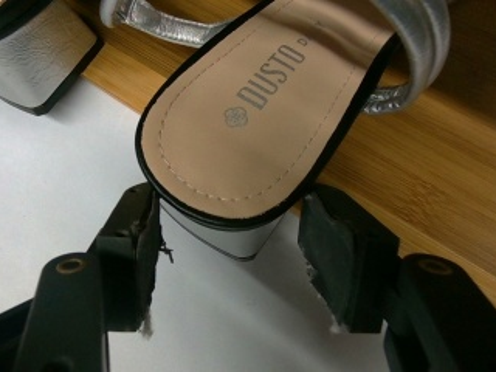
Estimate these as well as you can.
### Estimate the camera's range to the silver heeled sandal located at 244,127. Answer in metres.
0.096m.

